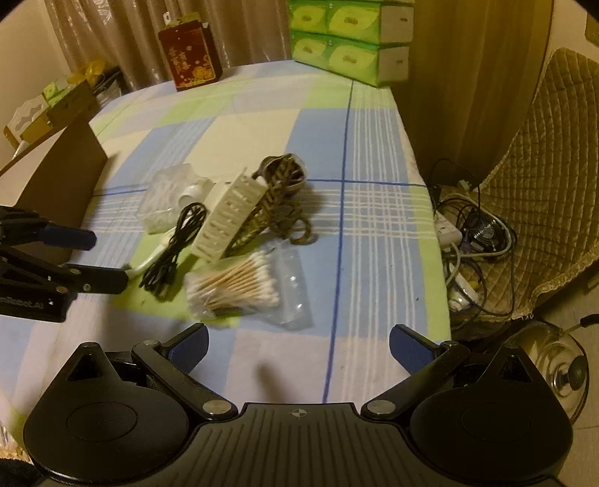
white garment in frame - No
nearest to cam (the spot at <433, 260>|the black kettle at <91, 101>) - Not in this picture
